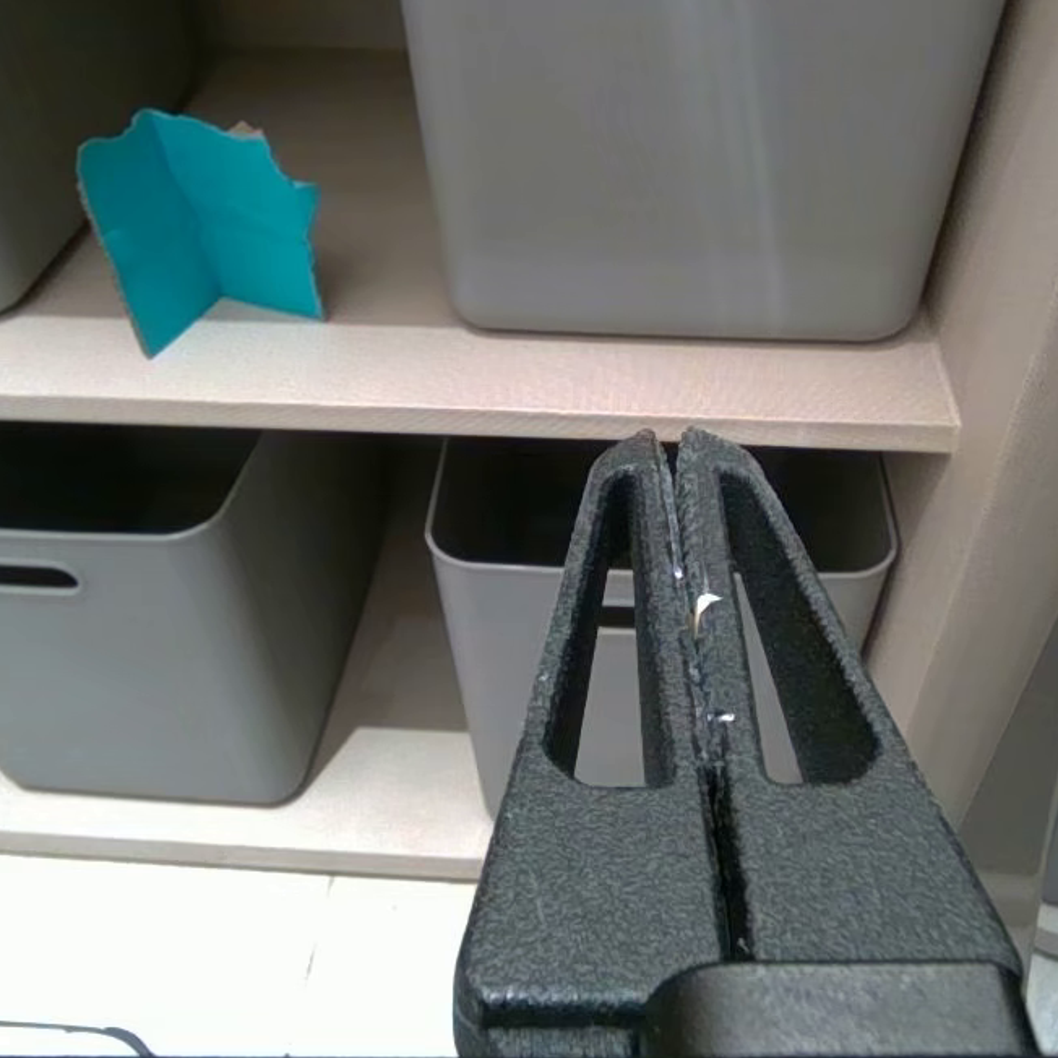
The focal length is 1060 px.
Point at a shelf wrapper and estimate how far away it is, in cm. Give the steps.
Pixel: (200, 231)
Edges: (101, 243), (314, 194)
Size in pixels = sqrt((314 - 101)**2 + (243 - 194)**2) = 219 px
True size ~ 9.8 cm
Distance = focal length * true size / size in pixels = 1060 * 9.8 / 219 = 47.4 cm
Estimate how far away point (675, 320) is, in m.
0.509
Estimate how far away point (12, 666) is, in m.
0.671
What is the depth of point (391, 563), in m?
0.939
